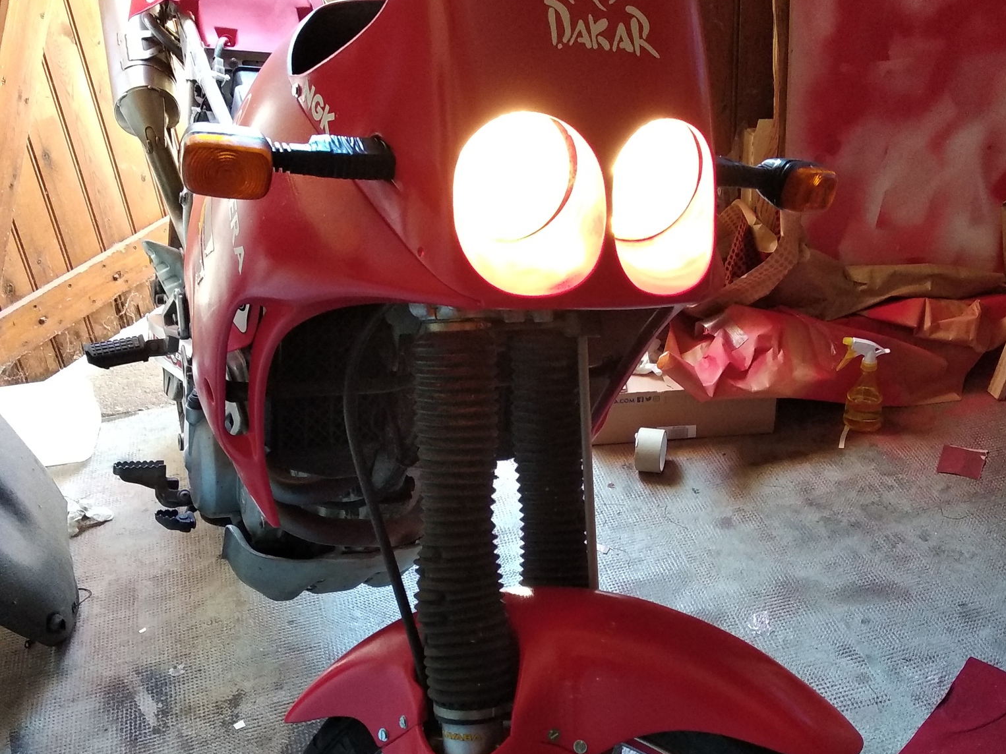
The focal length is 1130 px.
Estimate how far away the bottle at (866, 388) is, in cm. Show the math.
Edge pixels: (854, 337), (843, 447)
Actual size ≈ 22.7 cm
Apparent size = √((854 − 843)² + (447 − 337)²) = 111 px
Depth = focal length × actual size / apparent size = 1130 × 22.7 / 111 = 231.1 cm
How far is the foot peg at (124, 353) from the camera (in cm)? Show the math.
Edge pixels: (86, 357), (175, 340)
Actual size ≈ 14.3 cm
Apparent size = √((175 − 86)² + (357 − 340)²) = 91 px
Depth = focal length × actual size / apparent size = 1130 × 14.3 / 91 = 177.6 cm
